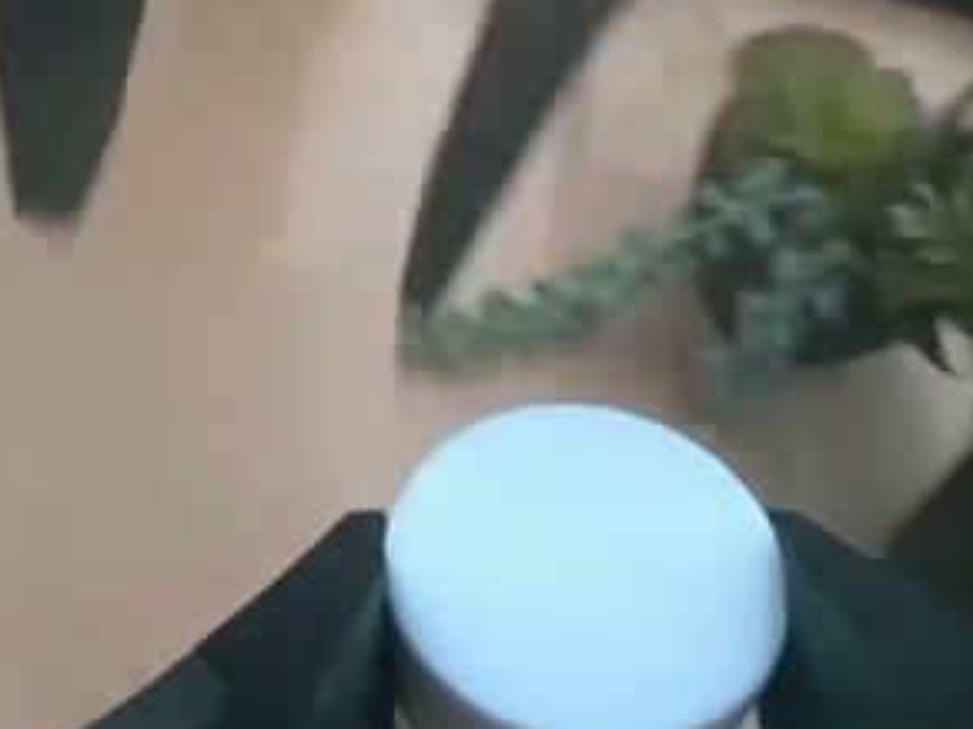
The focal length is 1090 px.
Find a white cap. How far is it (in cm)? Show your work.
Pixel: (586, 556)
Edges: (402, 632), (782, 597)
Apparent size = sqrt((782 - 402)**2 + (632 - 597)**2) = 382 px
True size ~ 3.3 cm
Distance = focal length * true size / apparent size = 1090 * 3.3 / 382 = 9.4 cm
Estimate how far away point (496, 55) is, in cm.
11.9
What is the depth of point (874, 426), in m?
0.375
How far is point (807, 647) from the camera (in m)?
0.084
